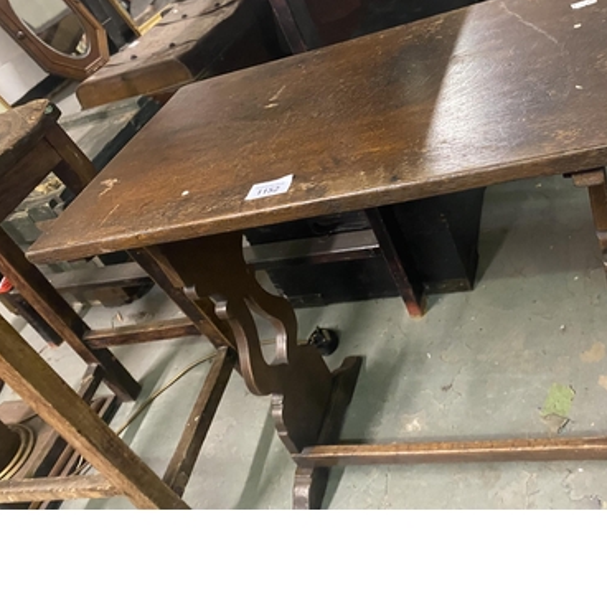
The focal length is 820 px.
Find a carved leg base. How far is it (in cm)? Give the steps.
Location: (327, 436)
Edge pixels: (302, 508), (355, 357)
Size in pixels = sqrt((355 - 302)**2 + (508 - 357)**2) = 160 px
Actual size ~ 23.0 cm
Depth = focal length * actual size / size in pixels = 820 * 23.0 / 160 = 117.9 cm
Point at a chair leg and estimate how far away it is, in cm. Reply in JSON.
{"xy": [55, 310], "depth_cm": 128.9}
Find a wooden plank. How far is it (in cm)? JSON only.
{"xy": [376, 121], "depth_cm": 90.5}
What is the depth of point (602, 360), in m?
1.130
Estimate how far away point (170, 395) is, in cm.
137.1
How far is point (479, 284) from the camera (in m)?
1.307
